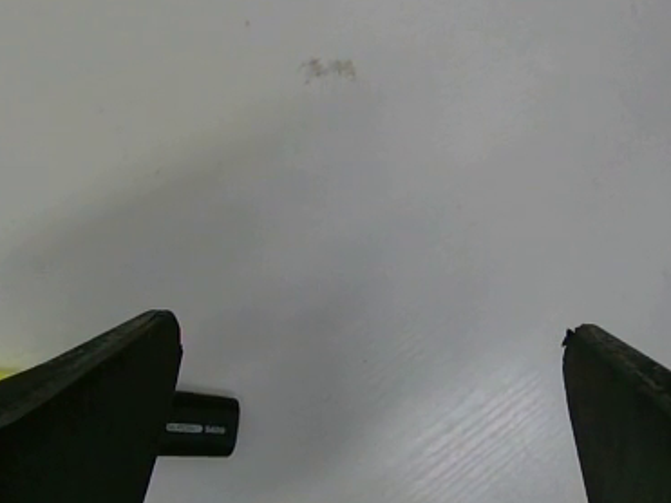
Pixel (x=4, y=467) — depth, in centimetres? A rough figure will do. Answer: ~9 cm
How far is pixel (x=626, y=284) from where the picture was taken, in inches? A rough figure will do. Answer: ~15 in
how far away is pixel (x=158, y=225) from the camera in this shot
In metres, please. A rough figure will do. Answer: ~0.30 m
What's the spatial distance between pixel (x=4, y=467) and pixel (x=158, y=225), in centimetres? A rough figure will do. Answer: ~22 cm
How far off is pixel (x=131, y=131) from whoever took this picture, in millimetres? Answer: ~301 mm
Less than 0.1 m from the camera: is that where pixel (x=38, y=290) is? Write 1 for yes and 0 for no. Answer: 0
